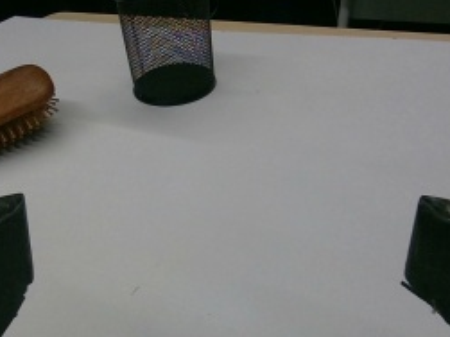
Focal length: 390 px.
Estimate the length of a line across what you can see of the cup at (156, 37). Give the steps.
Real size ~ 7.5 cm
Edges: (124, 40), (209, 34)
Apparent size = sqrt((209 - 124)**2 + (40 - 34)**2) = 85 px
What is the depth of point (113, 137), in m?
0.329
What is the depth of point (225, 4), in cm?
180.5
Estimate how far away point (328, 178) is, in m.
0.258
